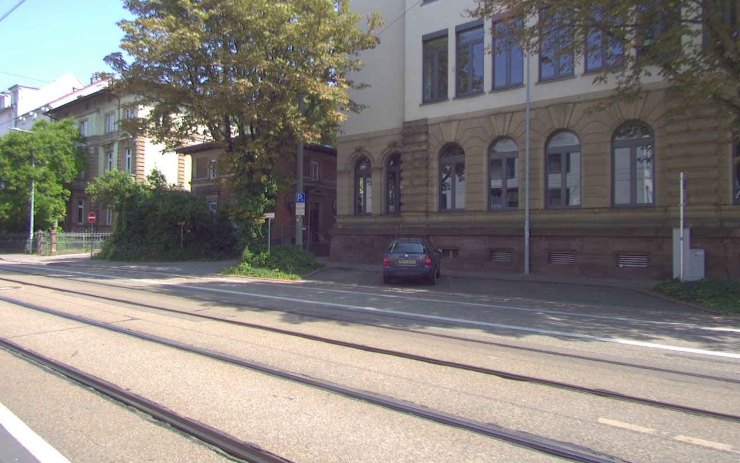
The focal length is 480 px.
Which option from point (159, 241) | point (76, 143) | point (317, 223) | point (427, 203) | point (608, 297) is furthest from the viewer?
point (76, 143)

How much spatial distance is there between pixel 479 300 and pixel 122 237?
22.7 m

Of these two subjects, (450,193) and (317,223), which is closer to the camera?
(450,193)

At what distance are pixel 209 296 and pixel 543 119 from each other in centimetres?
1421

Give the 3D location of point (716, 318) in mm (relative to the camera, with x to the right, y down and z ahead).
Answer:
(6384, 1555, 9528)

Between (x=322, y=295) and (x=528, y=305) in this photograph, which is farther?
(x=322, y=295)

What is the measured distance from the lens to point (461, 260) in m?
20.4

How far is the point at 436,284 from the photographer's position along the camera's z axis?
50.6 feet

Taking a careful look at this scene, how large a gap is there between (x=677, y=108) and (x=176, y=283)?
16708 mm

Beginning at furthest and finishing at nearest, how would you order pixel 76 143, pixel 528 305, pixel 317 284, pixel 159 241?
1. pixel 76 143
2. pixel 159 241
3. pixel 317 284
4. pixel 528 305

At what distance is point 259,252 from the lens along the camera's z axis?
62.1ft

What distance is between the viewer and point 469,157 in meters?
20.5

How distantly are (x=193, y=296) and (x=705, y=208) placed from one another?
1558 centimetres

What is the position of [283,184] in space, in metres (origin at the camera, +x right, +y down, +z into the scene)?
(-3.64, -1.93, 19.95)

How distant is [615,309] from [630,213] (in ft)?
25.8

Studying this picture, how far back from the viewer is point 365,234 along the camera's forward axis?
24124 millimetres

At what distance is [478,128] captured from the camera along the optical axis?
66.4 ft

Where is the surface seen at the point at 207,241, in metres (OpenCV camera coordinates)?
(-9.13, 0.54, 26.37)

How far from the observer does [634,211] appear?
1717 cm

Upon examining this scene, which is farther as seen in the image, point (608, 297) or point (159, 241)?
point (159, 241)

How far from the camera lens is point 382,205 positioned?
2395 cm

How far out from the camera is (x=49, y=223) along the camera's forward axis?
3586 centimetres

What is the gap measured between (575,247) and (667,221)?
2.84 m
